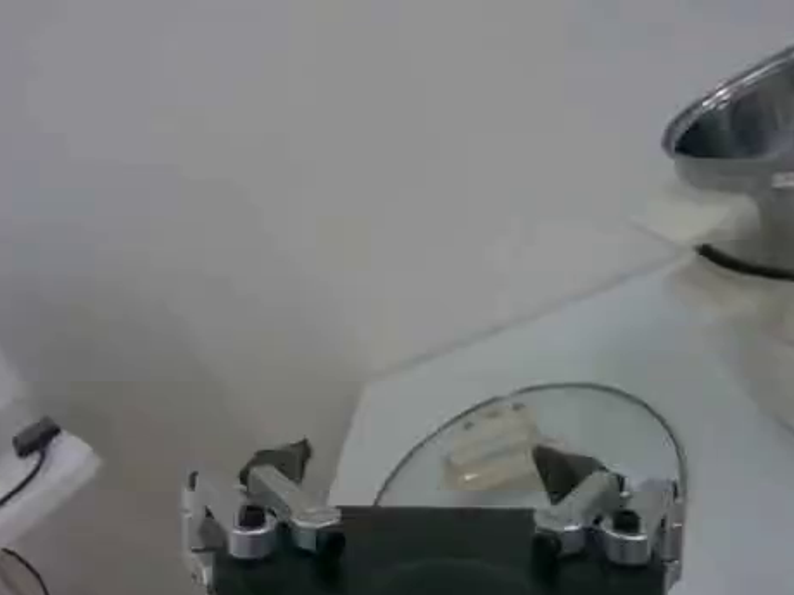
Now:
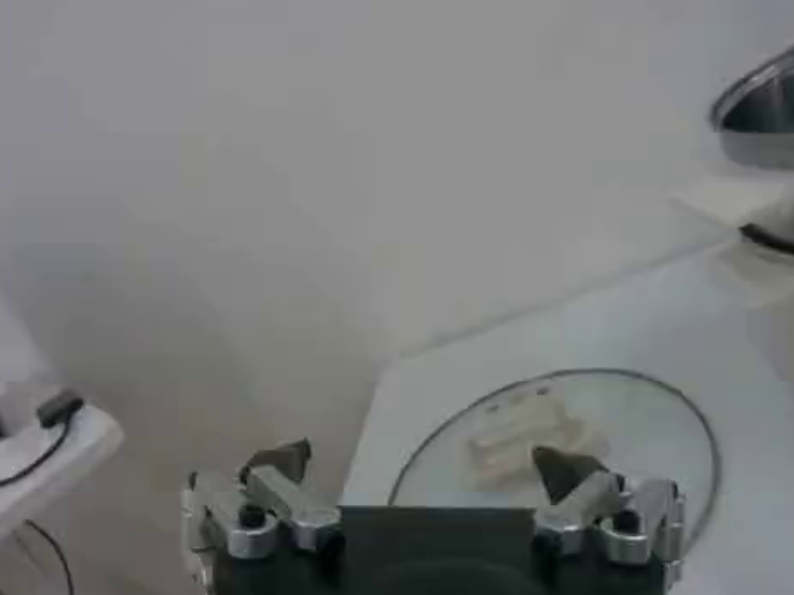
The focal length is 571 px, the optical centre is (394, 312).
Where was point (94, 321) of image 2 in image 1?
[72, 345]
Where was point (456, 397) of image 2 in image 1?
[434, 414]
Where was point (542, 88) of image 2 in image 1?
[511, 110]
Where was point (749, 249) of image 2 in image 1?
[705, 267]
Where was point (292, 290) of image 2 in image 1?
[271, 311]
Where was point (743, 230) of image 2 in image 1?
[698, 249]
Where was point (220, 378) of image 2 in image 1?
[200, 399]
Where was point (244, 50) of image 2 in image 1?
[218, 77]
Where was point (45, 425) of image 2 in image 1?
[21, 454]
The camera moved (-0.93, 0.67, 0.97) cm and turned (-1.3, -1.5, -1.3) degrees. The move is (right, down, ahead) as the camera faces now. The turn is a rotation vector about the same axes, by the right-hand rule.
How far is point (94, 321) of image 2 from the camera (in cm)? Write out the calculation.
Same point in image 1: (72, 345)
Lens distortion: small
Without the rotation = (72, 345) rotated by (1.3, 1.5, 1.3) degrees = (91, 325)
Shift in y = 325 - 321 = 4 px, too small to triangulate
Depth ~ 88.8 cm
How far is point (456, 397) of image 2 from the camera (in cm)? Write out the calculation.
Same point in image 1: (434, 414)
Lens distortion: small
Without the rotation = (434, 414) rotated by (1.3, 1.5, 1.3) degrees = (447, 402)
Shift in x = 447 - 456 = -9 px, too small to triangulate
Depth ~ 66.7 cm
